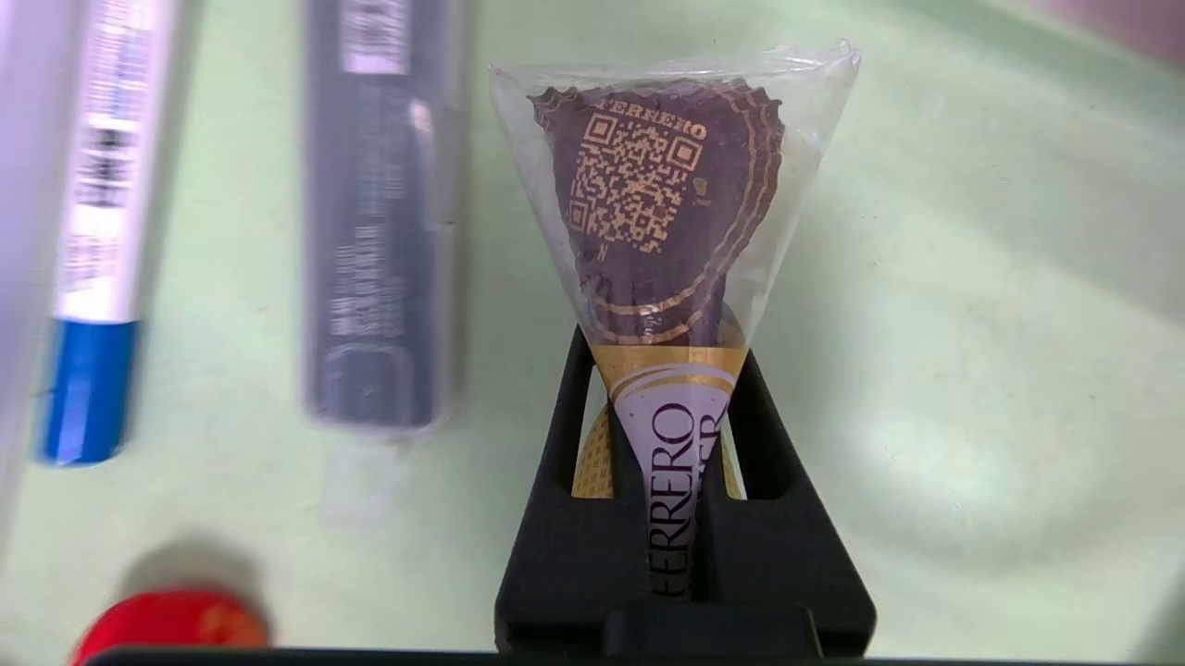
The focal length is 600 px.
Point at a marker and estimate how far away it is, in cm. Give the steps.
Location: (100, 177)
Edges: (63, 226), (145, 235)
Apparent span = √((145 - 63)² + (235 - 226)²) = 82 px
Physical span ≈ 2.0 cm
Depth = focal length × physical span / apparent span = 600 × 2.0 / 82 = 14.6 cm
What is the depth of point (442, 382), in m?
0.147
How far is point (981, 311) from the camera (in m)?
0.144
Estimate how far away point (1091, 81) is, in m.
0.137
